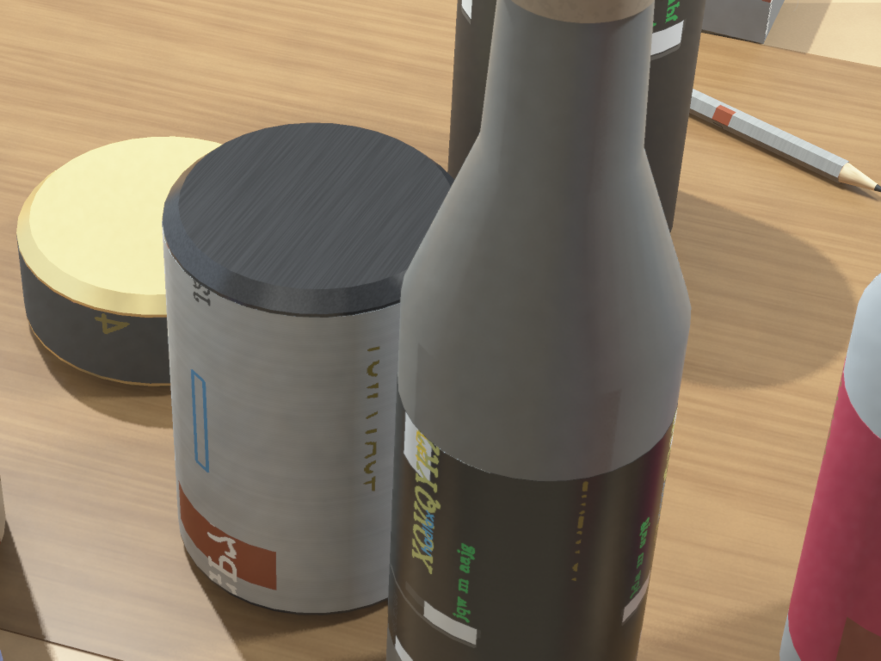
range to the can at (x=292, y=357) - 479 mm
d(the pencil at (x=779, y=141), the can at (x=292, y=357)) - 279 mm
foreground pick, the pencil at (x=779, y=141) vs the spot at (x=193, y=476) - the spot at (x=193, y=476)
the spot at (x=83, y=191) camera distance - 619 mm
